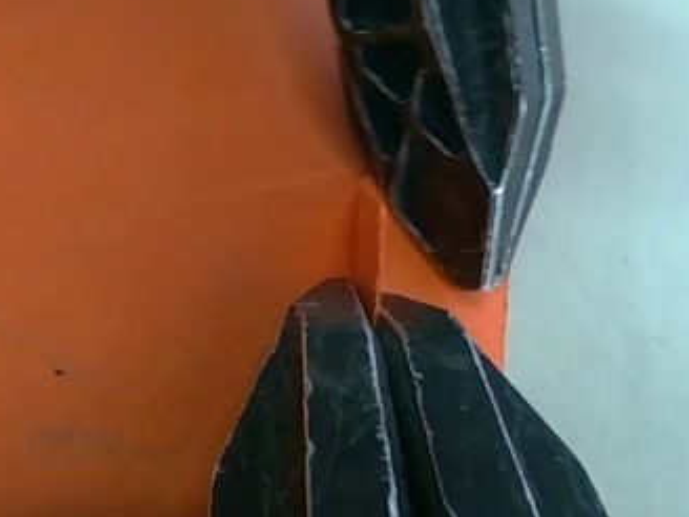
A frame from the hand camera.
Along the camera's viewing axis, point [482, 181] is four inches out.
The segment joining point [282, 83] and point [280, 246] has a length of one inch.
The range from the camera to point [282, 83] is five inches.
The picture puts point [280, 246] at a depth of four inches.
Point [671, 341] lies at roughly six inches from the camera.
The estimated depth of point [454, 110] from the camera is four inches.
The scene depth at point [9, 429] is three inches.
